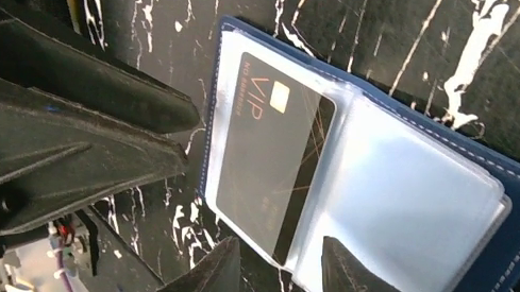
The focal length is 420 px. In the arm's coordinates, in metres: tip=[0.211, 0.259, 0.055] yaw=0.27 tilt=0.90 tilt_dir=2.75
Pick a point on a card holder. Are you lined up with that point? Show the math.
Card holder: at (316, 156)
Spot straight below the gripper: (335, 221)
Offset right in the picture ≈ -0.010 m
Offset up in the picture ≈ 0.025 m
Picture right, in the arm's axes = (cos(yaw), sin(yaw)) = (cos(0.27), sin(0.27)) = (0.964, 0.267)
Picture up, in the arm's axes = (-sin(yaw), cos(yaw)) = (-0.267, 0.964)
Move = offset right · picture right + offset up · picture up = -0.010 · (0.964, 0.267) + 0.025 · (-0.267, 0.964) = (-0.016, 0.021) m
New position = tip + move = (0.211, 0.259) + (-0.016, 0.021) = (0.195, 0.280) m
Length of the move = √((-0.016)² + 0.021²) = 0.026 m
Lined up (within 0.02 m)? 0.026 ≥ 0.02, so no
